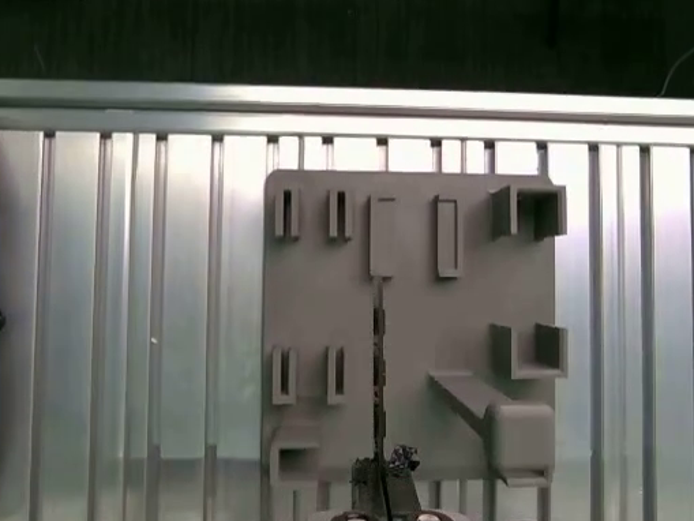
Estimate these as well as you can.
**The gray fixture plate at pixel (319,291) is how far from the camera? Reply in plain English.**
I'd estimate 37.8 cm.

**By how much does the camera's distance to point (441,67) exceed its distance to point (295,407)? Reply in plain English.**
Something like 82.6 cm.

**Is point (529,328) out past 24 cm from the camera? Reply YES or NO.**
YES

**From where this photo was taken, how far away is point (299,321)? Reply in plain English.**
Somewhere near 37.7 cm.

